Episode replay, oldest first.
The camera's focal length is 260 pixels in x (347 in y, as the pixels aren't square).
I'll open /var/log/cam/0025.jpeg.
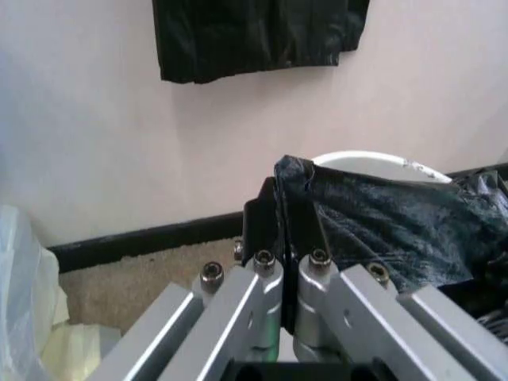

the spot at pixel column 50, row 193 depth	17.8 in
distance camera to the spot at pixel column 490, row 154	30.4 in
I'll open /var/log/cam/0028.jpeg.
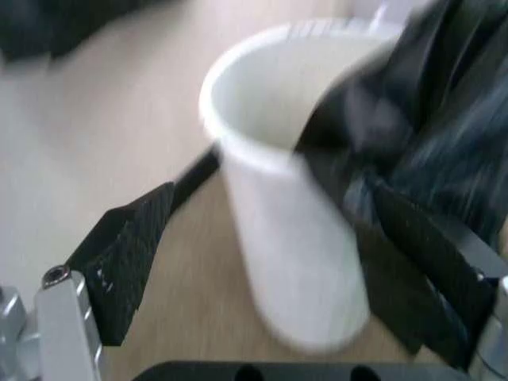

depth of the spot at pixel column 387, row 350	14.5 in
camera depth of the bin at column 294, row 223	8.9 in
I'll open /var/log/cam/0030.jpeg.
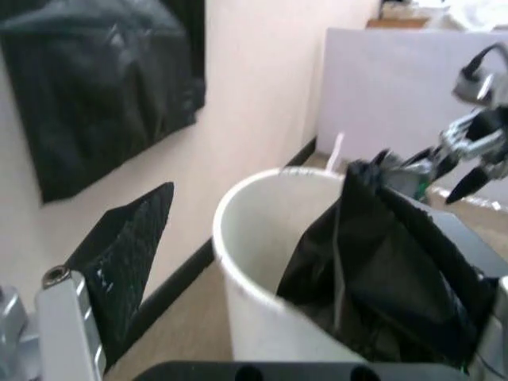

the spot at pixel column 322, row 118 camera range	47.2 in
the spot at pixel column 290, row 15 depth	33.4 in
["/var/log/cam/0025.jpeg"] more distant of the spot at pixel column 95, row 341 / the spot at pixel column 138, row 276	The spot at pixel column 138, row 276
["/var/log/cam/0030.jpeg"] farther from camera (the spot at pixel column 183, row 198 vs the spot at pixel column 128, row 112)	The spot at pixel column 183, row 198
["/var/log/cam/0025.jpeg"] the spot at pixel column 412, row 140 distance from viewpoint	25.6 in
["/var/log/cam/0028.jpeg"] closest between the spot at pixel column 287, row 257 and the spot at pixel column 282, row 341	The spot at pixel column 287, row 257
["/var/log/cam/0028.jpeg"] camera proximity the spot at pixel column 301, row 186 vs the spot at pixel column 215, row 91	The spot at pixel column 301, row 186
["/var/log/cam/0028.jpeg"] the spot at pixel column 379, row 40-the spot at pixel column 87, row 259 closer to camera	The spot at pixel column 87, row 259
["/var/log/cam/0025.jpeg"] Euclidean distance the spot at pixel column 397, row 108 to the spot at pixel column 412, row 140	4.1 in
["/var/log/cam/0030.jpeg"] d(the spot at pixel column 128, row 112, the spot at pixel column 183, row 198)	9.5 in
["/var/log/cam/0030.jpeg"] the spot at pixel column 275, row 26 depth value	30.7 in
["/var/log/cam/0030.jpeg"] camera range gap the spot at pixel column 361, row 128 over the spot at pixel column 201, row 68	22.9 in
